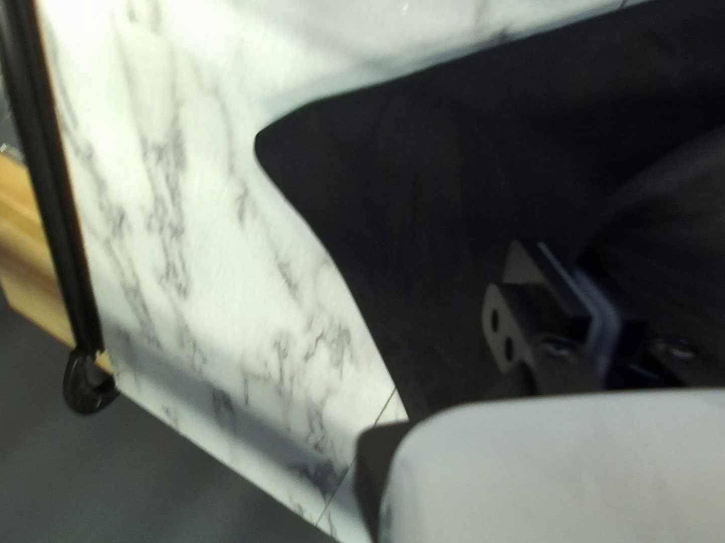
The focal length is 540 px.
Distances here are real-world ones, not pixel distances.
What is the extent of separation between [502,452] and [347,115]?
0.188 m

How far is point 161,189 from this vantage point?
345 mm

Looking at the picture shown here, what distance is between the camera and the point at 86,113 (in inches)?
13.11

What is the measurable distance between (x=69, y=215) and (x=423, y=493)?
43.6 cm

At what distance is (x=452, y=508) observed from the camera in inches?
2.57

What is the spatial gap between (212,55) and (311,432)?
0.309 metres

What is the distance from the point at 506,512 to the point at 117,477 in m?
0.653

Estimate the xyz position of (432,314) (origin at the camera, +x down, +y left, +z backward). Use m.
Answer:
(0.022, -0.034, -0.273)

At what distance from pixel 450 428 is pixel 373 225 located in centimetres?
18.8

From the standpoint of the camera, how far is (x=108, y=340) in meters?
0.539

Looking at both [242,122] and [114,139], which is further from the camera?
[114,139]

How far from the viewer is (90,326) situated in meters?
0.529

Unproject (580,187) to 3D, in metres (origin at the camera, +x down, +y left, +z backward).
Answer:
(-0.031, -0.080, -0.208)

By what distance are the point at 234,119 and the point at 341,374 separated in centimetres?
18.8

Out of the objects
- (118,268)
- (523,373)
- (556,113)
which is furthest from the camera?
(118,268)

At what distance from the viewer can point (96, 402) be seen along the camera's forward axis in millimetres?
614

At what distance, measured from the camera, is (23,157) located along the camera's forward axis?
37.7 centimetres

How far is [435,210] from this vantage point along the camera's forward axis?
240 mm

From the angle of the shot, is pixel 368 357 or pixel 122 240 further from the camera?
pixel 122 240

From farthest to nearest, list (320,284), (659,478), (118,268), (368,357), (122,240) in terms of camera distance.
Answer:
(118,268), (122,240), (368,357), (320,284), (659,478)

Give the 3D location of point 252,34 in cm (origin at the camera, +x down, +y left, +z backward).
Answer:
(-10.8, 5.0, -24.6)

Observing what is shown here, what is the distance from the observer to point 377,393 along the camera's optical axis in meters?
0.374

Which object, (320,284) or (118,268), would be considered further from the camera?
(118,268)
